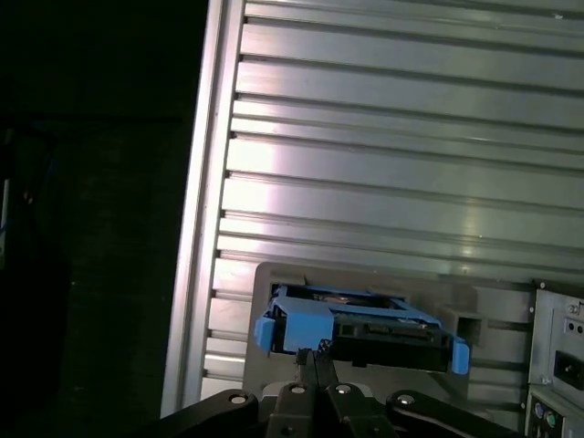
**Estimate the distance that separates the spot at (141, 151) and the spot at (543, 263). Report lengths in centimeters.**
Best guess: 115.0 centimeters.

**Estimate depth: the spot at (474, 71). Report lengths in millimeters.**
The depth is 359 millimeters.

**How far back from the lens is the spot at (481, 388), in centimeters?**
Approximately 35.2 centimeters.

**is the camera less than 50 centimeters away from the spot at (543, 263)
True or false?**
True.

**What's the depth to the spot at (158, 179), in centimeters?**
Around 118.1 centimeters.

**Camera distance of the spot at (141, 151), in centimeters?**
I'd say 118.6 centimeters.

